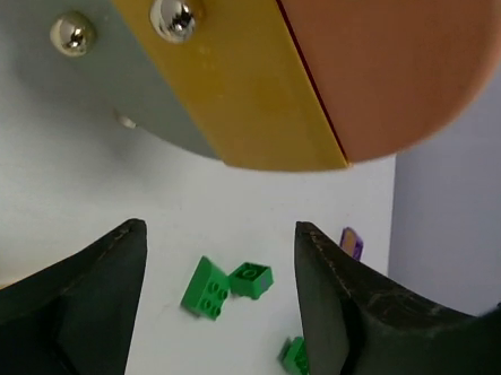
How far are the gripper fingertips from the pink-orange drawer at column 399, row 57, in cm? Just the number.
9.4
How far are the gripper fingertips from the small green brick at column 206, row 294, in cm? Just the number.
24.9
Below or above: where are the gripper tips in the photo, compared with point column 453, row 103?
below
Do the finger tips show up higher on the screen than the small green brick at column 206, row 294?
yes
